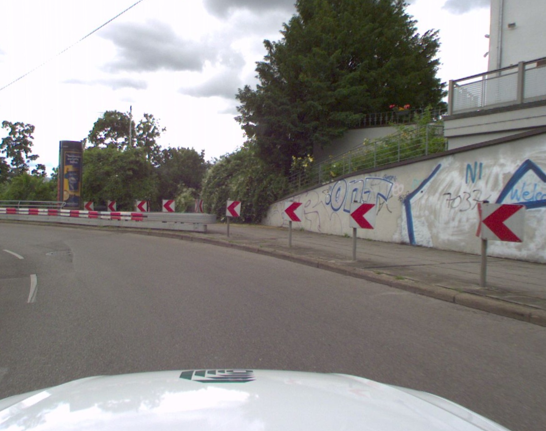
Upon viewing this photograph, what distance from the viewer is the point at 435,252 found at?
448 inches

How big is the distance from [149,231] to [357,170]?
833cm

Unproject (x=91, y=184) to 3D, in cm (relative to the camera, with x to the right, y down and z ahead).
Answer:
(-1335, -221, 3107)

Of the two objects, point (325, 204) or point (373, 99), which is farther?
point (373, 99)

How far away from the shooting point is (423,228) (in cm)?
1264

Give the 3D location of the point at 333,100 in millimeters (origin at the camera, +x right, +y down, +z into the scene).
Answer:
(2325, -4648, 18697)

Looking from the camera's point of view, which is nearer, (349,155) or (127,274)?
(127,274)

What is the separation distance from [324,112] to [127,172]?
18557mm

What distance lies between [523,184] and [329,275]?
4909 millimetres

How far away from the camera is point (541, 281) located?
7.75 meters

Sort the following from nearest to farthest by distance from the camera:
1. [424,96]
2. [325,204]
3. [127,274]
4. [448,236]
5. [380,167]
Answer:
[127,274] → [448,236] → [380,167] → [325,204] → [424,96]

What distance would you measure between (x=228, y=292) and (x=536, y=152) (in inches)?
285

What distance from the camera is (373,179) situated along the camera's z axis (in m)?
14.6

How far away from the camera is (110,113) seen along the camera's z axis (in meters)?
41.5

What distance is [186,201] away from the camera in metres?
31.3

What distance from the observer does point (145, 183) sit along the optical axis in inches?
1303

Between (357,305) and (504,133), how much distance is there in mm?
7384

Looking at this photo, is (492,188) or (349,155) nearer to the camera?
(492,188)

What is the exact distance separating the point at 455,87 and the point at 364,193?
3.98 metres

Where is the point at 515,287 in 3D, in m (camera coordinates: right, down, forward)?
(3.34, 1.00, 6.96)

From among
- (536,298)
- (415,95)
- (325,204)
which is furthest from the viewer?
(415,95)

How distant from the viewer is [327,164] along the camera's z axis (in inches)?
678

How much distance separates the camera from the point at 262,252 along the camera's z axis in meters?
11.8
